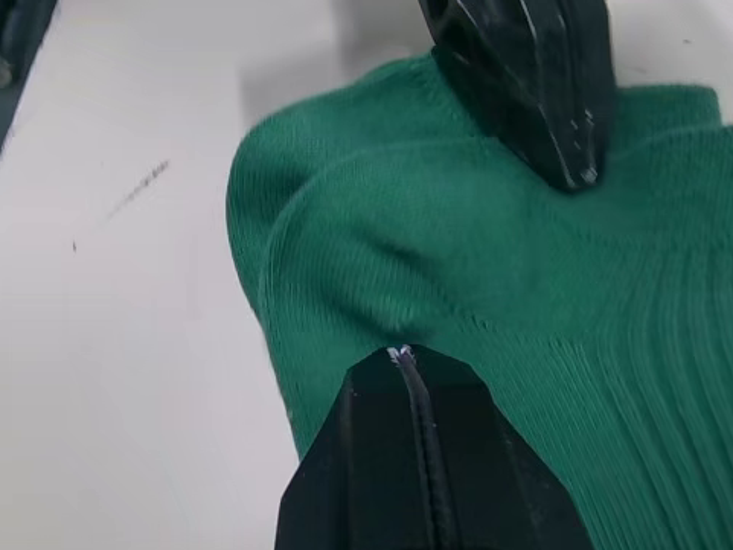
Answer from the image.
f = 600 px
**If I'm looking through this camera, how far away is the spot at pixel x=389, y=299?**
I'd say 3.9 inches.

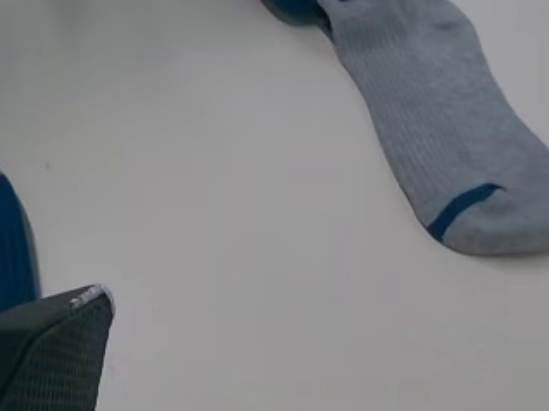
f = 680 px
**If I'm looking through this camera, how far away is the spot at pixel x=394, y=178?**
I'd say 12.2 inches.

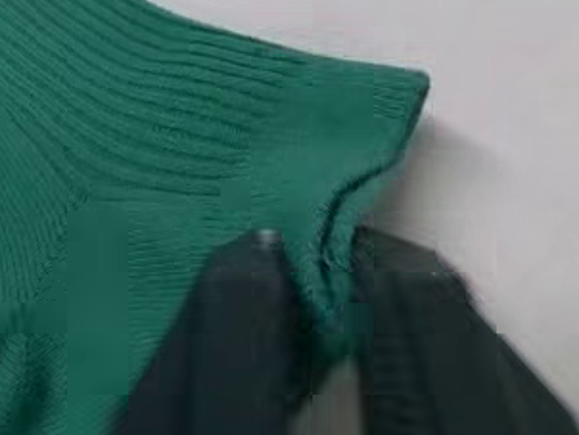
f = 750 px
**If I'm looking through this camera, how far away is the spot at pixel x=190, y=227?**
I'd say 4.5 inches.

